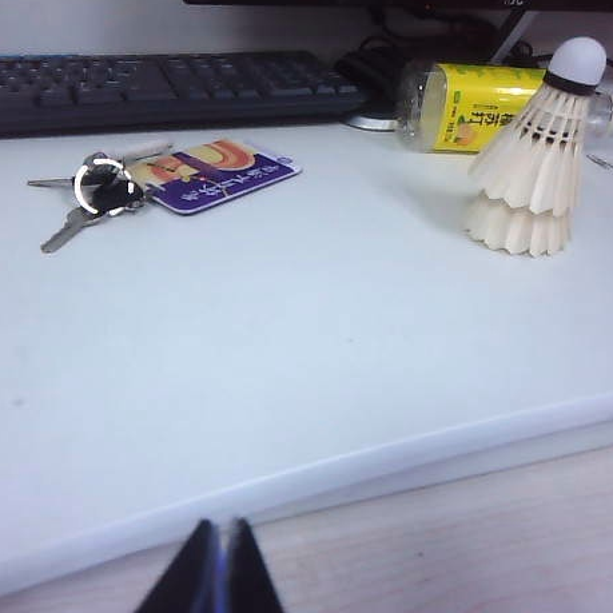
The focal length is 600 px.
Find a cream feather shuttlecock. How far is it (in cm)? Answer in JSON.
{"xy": [525, 171], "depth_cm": 33.1}
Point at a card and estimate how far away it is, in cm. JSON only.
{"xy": [192, 179], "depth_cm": 38.6}
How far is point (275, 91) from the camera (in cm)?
47.5
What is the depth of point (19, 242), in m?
0.320
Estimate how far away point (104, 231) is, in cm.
33.6
